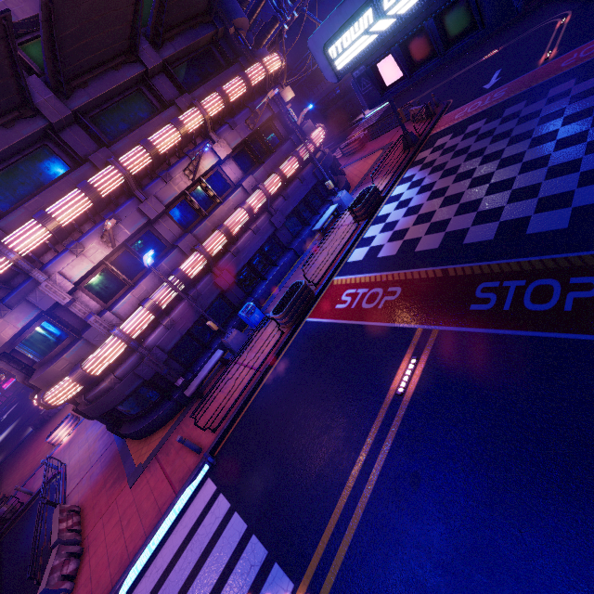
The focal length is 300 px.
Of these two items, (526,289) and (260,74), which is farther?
(260,74)

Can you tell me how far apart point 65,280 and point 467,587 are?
14.5 metres

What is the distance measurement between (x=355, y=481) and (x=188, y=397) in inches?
382

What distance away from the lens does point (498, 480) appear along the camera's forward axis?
536 centimetres

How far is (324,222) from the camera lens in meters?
18.3

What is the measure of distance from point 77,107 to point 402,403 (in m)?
16.1

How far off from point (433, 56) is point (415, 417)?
7.21m

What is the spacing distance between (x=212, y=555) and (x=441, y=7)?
1244 centimetres

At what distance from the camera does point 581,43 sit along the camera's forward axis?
51.4ft

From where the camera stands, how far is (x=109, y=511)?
39.3 ft

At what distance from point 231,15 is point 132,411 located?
70.6 feet

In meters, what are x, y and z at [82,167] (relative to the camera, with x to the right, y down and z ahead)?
(-8.69, -5.24, 12.02)

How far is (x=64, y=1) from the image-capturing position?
865 centimetres

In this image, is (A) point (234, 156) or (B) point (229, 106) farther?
(A) point (234, 156)

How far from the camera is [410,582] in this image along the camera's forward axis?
513 centimetres

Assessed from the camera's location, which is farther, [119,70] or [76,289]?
[119,70]

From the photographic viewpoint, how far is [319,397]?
9.48 metres

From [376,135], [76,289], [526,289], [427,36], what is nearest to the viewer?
[427,36]

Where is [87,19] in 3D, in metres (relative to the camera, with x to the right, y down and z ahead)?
(-7.00, -9.30, 9.94)

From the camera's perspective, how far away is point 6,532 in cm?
1744

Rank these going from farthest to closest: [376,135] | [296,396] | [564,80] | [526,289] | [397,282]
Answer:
[376,135] → [564,80] → [397,282] → [296,396] → [526,289]

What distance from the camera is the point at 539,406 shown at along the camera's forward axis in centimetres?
575

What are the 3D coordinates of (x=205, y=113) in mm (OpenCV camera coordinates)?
(-4391, -8805, 14266)
